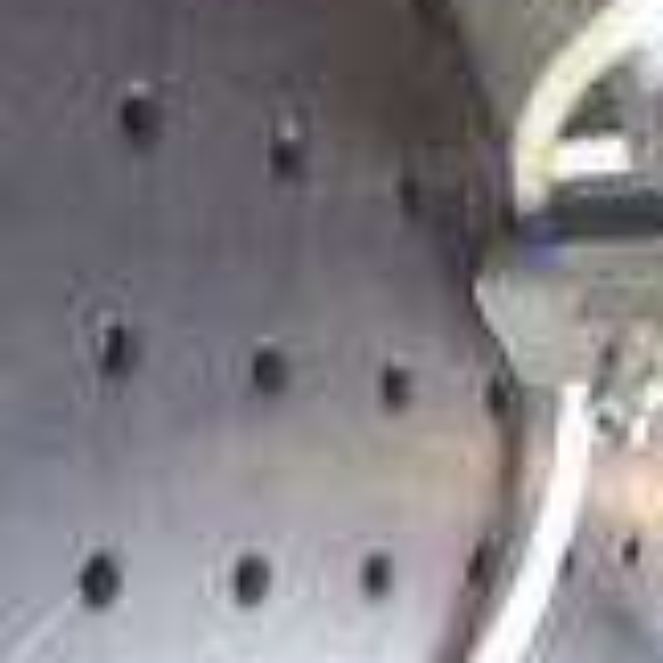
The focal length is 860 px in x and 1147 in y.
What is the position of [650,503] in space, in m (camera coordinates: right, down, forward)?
(0.073, 0.030, 0.188)

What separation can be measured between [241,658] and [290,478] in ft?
0.074

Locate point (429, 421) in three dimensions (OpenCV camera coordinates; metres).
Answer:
(0.017, 0.012, 0.148)

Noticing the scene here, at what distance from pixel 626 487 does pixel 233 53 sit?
11.4cm

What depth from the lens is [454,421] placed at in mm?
151

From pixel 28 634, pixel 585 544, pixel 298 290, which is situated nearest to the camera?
pixel 28 634

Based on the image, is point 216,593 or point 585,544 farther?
point 585,544

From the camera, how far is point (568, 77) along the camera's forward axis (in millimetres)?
127

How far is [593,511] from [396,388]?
0.185 ft

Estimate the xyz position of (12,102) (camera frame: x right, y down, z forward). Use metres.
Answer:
(-0.041, -0.022, 0.105)

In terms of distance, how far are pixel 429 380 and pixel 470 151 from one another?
0.102ft

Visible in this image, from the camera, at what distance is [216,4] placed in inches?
4.74

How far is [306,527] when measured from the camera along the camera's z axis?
135 mm

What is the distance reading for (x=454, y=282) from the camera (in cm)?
14.9

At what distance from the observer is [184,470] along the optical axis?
122 millimetres

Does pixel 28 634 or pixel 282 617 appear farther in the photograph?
pixel 282 617

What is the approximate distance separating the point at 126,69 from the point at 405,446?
0.066 meters

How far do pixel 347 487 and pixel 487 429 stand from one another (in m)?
0.031

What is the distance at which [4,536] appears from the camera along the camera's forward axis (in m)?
0.108

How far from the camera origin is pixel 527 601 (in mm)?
161

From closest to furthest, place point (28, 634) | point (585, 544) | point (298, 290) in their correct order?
point (28, 634) < point (298, 290) < point (585, 544)

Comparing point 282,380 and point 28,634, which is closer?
point 28,634

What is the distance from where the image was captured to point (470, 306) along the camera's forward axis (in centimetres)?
15.2
